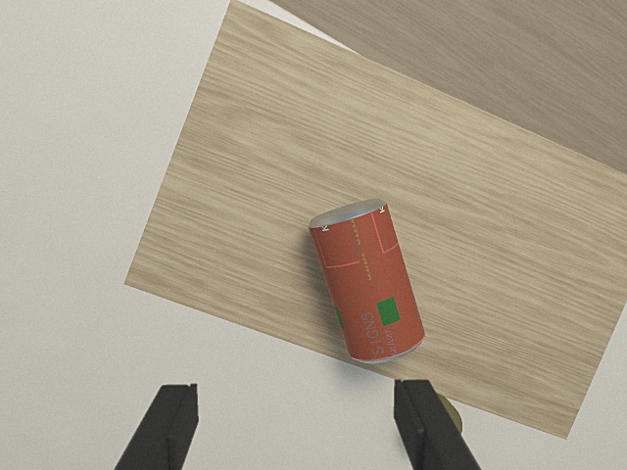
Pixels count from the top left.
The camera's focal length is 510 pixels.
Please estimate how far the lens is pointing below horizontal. 81 deg
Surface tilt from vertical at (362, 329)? 55 deg
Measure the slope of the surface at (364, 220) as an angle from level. 12 deg
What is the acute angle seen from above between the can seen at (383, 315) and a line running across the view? 72 deg
